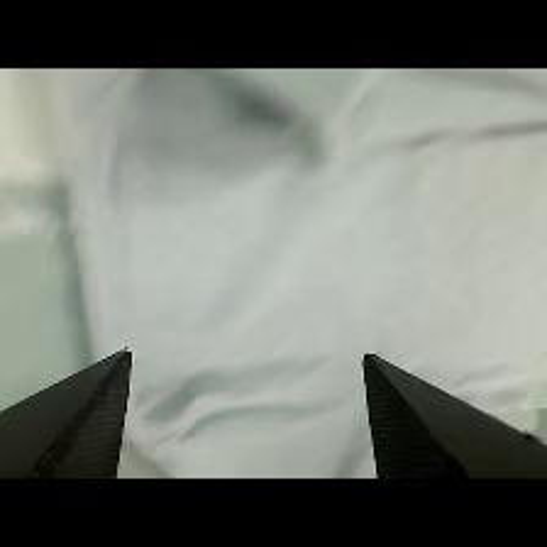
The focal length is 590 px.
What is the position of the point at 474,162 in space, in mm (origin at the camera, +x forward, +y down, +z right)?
(274, -56, 103)

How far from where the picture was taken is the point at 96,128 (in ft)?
0.635

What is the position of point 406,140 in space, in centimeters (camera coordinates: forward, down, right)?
(25.0, -6.1, 6.4)

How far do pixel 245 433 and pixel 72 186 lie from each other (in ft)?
0.583

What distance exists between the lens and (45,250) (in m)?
0.212

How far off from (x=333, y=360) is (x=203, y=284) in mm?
101

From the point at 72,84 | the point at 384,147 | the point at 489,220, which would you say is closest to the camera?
the point at 72,84

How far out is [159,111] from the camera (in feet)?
0.653

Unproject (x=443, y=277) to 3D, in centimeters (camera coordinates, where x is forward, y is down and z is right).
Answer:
(31.5, -0.3, 10.1)

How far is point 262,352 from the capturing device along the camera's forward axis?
29.1cm

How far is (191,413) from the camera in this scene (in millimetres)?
296

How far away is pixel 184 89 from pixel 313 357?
162 millimetres

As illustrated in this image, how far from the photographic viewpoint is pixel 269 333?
0.935ft

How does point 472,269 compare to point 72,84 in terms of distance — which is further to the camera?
point 472,269

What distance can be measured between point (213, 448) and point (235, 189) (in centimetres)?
15.7

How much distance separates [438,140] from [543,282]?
153mm

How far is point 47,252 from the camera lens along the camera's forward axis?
212mm

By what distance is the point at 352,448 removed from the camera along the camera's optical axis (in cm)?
38.0

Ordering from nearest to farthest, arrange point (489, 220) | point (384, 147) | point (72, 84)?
point (72, 84) < point (384, 147) < point (489, 220)

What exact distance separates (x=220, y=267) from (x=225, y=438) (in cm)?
11.5

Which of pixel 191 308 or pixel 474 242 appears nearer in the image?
pixel 191 308

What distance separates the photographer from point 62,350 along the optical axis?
0.789 ft

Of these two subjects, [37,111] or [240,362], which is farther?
[240,362]
